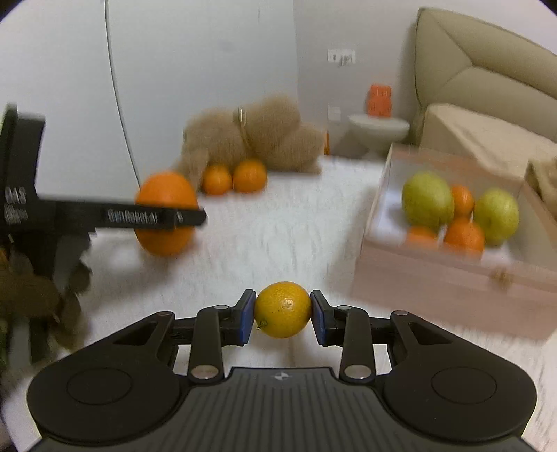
The estimated depth of the plush toy at [251, 139] from the camera is 348 mm.
For the box at [453, 278] versus the spot at pixel [255, 41], closer to the camera is the box at [453, 278].
The plush toy at [251, 139] and the box at [453, 278] are 305 mm apart.
Measured from the camera, the farther of the spot at pixel [136, 308] and the spot at pixel [489, 335] is the spot at pixel [136, 308].
The spot at pixel [330, 81] has a depth from the camera of 1383 mm.
From the lens, the spot at pixel [327, 421] is about 41 mm away.
The picture puts the spot at pixel [177, 72] at a depth of 608 mm.
Measured from the camera, the spot at pixel [492, 241] is 216 mm away.
